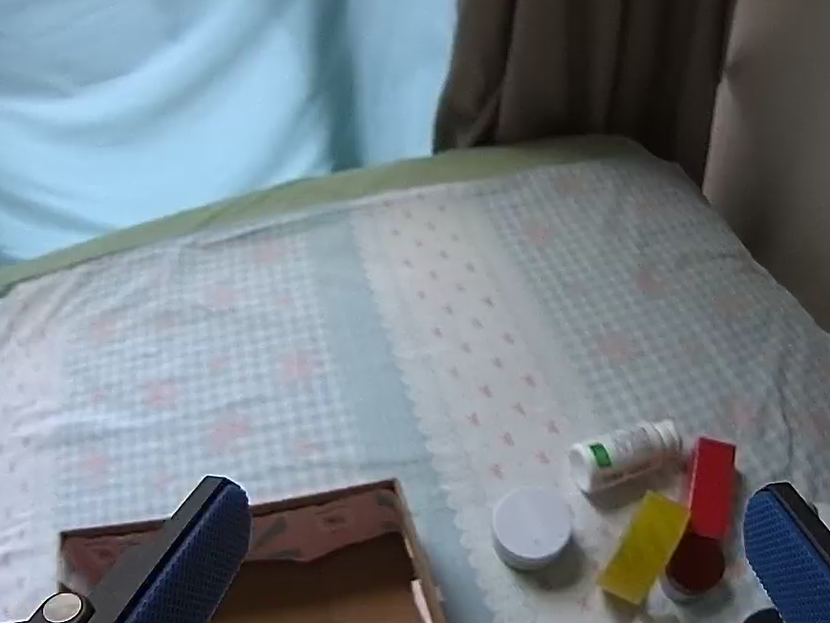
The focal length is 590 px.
[request] If you ran np.fliplr on the photo, which side would the blue cloth at pixel (210, 2) appear on, right or left?
[reply] right
[request] If the blue cloth at pixel (210, 2) must leave the photo by the nearest side, which way does it travel, right or left?
[reply] left
